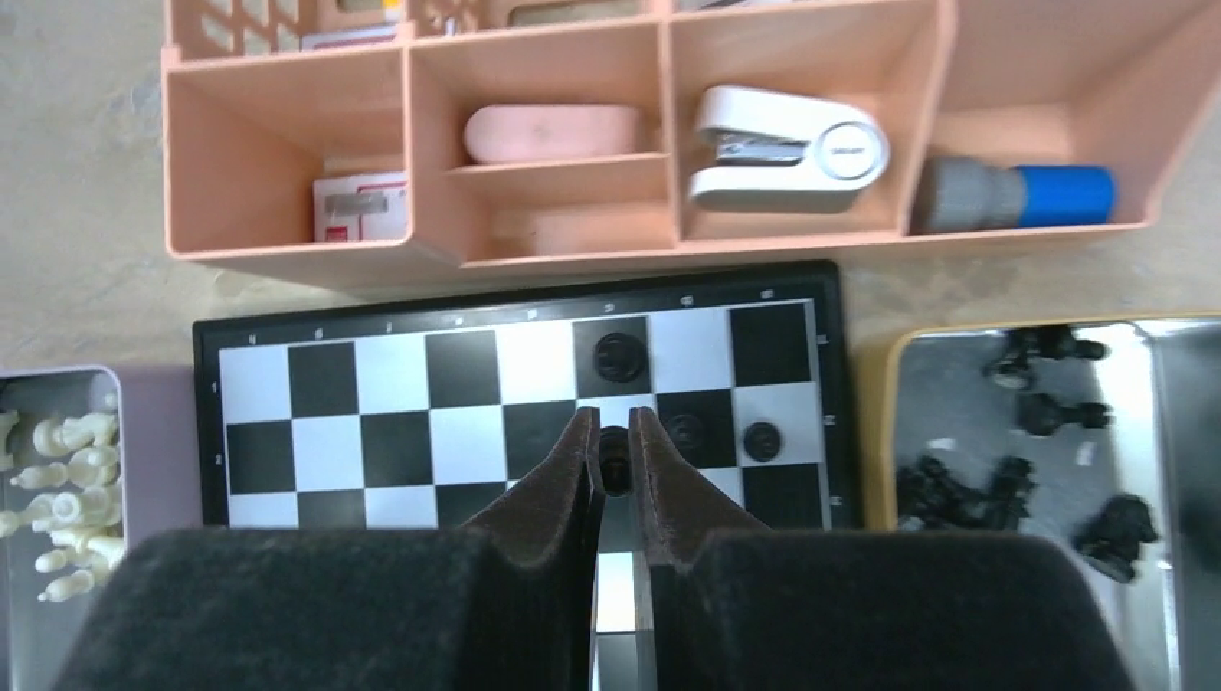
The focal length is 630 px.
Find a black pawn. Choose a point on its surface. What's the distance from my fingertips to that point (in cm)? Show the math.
Where the fingertips would meet: at (615, 419), depth ~ 15.0 cm
Black pawn: at (621, 356), depth ~ 24.8 cm
Ahead = object depth - fingertip depth = 24.8 - 15.0 = 9.8 cm
Right of the fingertips ~ 0.1 cm
Down from the fingertips ~ -1.5 cm
Distance = sqrt(ahead**2 + right**2 + down**2) = sqrt(9.8**2 + 0.1**2 + (-1.5)**2) = 9.9 cm
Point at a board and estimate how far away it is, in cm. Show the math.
Location: (388, 409)
Edges: (198, 428), (848, 394)
Apparent size = sqrt((848 - 198)**2 + (428 - 394)**2) = 651 px
True size ~ 27.7 cm
Depth = focal length * true size / apparent size = 630 * 27.7 / 651 = 26.8 cm
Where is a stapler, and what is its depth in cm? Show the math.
Location: (802, 150)
Edges: (713, 147), (884, 166)
Apparent size = sqrt((884 - 713)**2 + (166 - 147)**2) = 172 px
True size ~ 5.8 cm
Depth = focal length * true size / apparent size = 630 * 5.8 / 172 = 21.2 cm
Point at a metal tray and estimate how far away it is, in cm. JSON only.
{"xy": [1151, 457], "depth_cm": 24.2}
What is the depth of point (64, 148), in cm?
30.2
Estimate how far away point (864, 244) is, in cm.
21.9
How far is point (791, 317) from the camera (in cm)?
24.6
